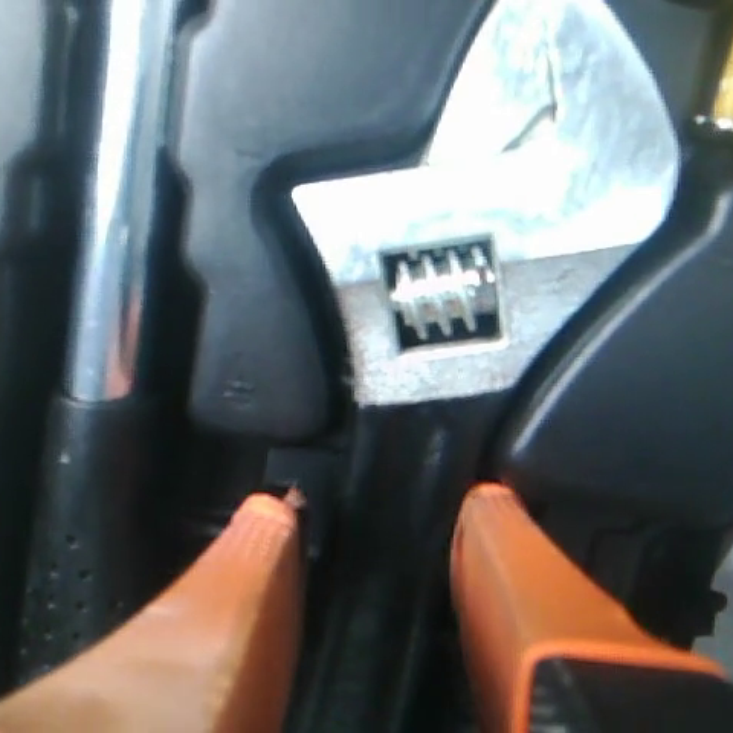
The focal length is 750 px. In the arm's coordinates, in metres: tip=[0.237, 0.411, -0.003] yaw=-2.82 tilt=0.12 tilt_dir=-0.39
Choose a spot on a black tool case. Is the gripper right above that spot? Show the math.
Black tool case: pixel (295, 92)
Spot straight below the gripper: (386, 534)
Gap right in the image ≈ -0.013 m
Gap up in the image ≈ 0.066 m
Image right, in the arm's axes = (cos(yaw), sin(yaw)) = (cos(-2.82), sin(-2.82)) = (-0.949, -0.316)
Image up, in the arm's axes = (-sin(yaw), cos(yaw)) = (0.316, -0.949)
Move = gap right · image right + gap up · image up = -0.013 · (-0.949, -0.316) + 0.066 · (0.316, -0.949) = (0.033, -0.059) m
New position = tip + move = (0.237, 0.411) + (0.033, -0.059) = (0.270, 0.352) m
Distance to move = √(0.033² + (-0.059)²) = 0.068 m
Lined up (within 0.02 m)? 0.068 ≥ 0.02, so no
